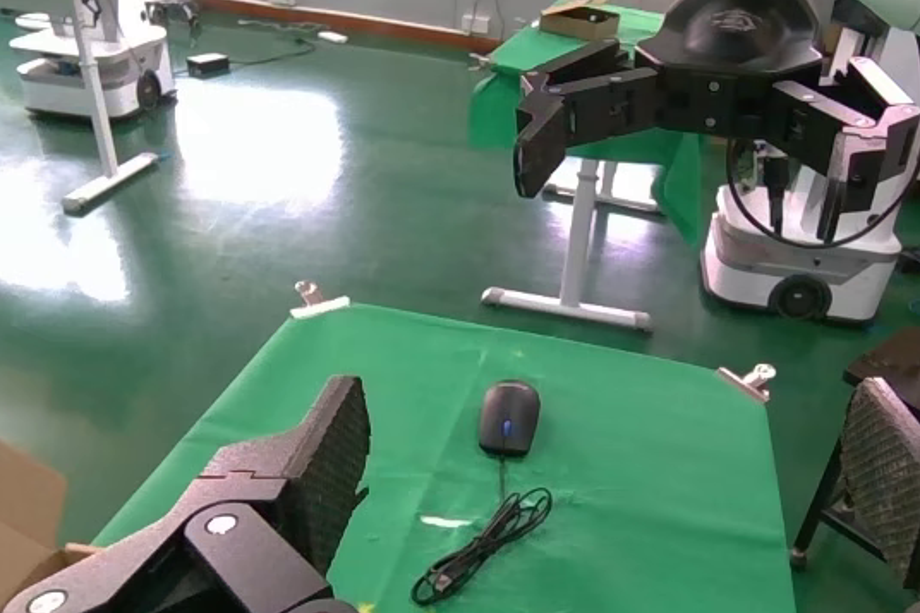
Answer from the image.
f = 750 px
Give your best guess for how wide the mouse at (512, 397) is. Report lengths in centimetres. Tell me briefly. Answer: The physical width of the mouse at (512, 397) comes out to 6.1 cm.
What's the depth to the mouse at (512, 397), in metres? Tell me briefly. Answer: The camera is separated from the mouse at (512, 397) by 0.793 m.
